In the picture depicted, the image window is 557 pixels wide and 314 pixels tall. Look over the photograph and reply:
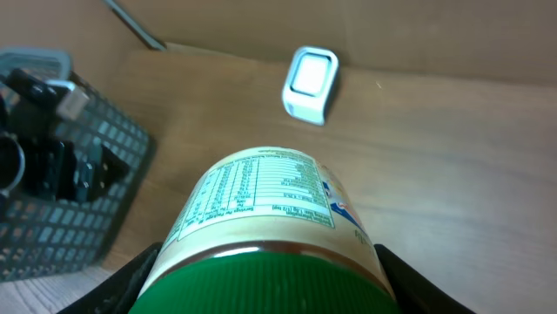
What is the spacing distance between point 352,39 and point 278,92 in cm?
20.0

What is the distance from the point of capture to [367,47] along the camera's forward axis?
1.774 ft

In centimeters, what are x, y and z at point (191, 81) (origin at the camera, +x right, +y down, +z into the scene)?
(-23.1, -20.3, 77.3)

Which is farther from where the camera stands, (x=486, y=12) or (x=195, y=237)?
(x=486, y=12)

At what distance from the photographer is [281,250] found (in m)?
0.061

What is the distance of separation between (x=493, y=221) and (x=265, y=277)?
19.63 inches

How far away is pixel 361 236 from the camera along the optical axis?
3.06 inches

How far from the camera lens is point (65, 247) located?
54.7 cm

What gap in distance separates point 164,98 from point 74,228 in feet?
1.280

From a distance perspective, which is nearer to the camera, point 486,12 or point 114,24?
point 486,12

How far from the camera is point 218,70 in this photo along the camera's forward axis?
0.753 metres

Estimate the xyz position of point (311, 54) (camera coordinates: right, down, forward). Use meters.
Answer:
(0.068, -0.196, 0.546)

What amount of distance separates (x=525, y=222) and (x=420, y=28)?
0.335 meters

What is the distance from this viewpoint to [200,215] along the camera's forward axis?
0.259 feet

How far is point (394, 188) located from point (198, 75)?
57.6 cm

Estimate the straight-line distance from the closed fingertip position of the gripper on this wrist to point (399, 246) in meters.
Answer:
0.423

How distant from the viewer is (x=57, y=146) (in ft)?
1.006

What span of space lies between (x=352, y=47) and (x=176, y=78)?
0.500 m

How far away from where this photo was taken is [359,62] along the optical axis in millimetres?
590

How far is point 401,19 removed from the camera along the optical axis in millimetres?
455

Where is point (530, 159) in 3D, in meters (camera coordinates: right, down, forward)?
(0.397, 0.005, 0.436)

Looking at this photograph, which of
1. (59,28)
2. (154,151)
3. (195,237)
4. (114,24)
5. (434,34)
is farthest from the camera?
(114,24)

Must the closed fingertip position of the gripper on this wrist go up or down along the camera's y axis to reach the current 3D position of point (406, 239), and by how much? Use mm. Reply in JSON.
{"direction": "down", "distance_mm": 100}

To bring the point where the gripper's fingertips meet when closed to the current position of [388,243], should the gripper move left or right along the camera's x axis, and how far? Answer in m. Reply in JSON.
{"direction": "right", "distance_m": 0.184}

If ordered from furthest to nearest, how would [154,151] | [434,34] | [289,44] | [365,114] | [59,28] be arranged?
[59,28]
[154,151]
[289,44]
[365,114]
[434,34]

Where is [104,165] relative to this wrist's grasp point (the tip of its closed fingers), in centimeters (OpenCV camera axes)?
(-20.5, -2.3, 24.1)

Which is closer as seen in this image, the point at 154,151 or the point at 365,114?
the point at 365,114
